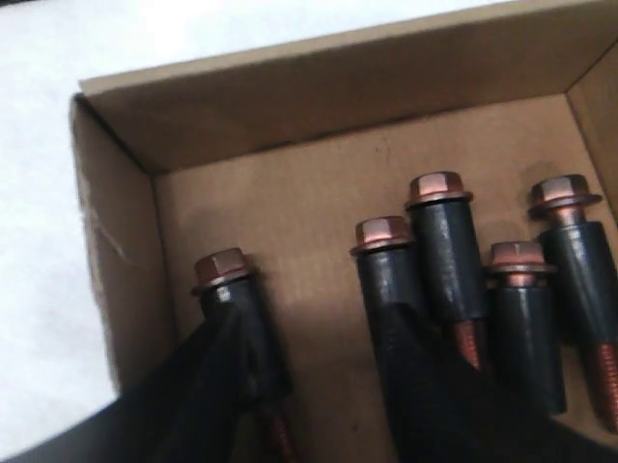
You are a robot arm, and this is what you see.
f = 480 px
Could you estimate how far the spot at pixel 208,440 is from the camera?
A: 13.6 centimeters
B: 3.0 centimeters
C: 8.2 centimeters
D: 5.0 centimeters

C

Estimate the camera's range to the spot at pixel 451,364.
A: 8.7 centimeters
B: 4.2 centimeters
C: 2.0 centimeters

A

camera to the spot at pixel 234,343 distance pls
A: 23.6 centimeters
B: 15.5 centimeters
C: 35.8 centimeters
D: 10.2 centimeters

D

